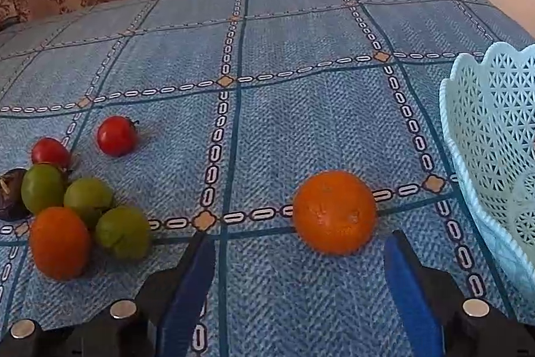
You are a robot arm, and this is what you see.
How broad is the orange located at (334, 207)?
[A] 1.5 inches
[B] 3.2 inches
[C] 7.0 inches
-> A
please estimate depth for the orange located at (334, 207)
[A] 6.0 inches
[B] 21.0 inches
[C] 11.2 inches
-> A
